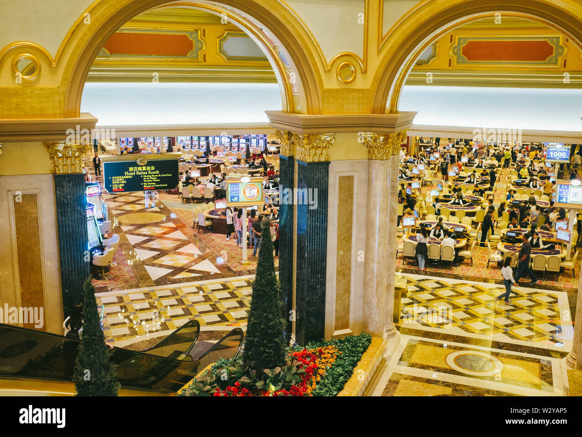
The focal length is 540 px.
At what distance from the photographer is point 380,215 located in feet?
28.5

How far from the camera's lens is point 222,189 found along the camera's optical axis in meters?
21.2

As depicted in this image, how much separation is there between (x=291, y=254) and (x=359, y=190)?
1.52 metres

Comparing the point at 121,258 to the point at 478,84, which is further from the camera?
the point at 121,258

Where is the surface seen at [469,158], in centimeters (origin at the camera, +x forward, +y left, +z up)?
(3096, -1022, 341)

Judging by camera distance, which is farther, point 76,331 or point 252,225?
point 252,225

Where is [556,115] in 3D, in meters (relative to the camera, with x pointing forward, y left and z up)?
(11.03, -5.42, 2.10)

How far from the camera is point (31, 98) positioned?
21.9 feet

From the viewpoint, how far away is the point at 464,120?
1203 cm

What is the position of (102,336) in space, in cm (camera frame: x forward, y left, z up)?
(548, 190, -119)

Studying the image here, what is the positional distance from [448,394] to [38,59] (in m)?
7.23

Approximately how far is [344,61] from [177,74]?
171 inches

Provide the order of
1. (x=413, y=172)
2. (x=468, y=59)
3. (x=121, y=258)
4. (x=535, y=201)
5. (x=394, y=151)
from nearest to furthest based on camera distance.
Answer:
1. (x=394, y=151)
2. (x=468, y=59)
3. (x=121, y=258)
4. (x=535, y=201)
5. (x=413, y=172)

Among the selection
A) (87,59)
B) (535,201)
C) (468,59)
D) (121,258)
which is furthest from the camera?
(535,201)

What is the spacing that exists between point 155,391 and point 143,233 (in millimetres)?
10113

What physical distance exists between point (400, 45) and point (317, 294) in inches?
159

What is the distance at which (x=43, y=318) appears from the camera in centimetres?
706

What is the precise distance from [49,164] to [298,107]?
12.5 feet

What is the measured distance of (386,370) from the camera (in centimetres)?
886

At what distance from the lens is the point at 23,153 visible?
6.67 meters

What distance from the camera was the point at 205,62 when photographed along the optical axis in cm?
1119

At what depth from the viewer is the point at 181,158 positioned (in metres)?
29.3
